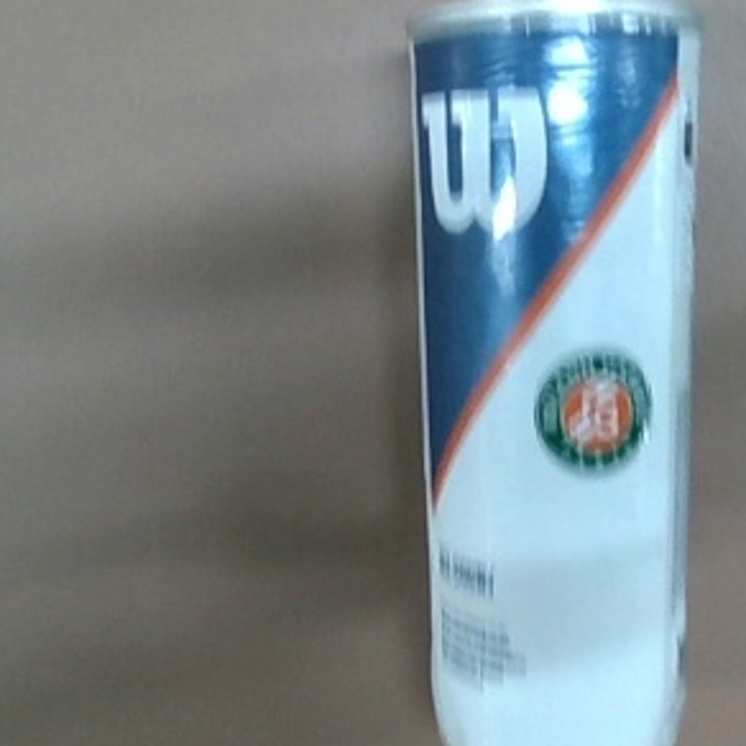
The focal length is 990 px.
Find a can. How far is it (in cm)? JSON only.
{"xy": [553, 98], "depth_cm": 21.7}
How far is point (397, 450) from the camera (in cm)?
31.2
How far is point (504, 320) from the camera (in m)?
0.23
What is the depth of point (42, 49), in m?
0.28
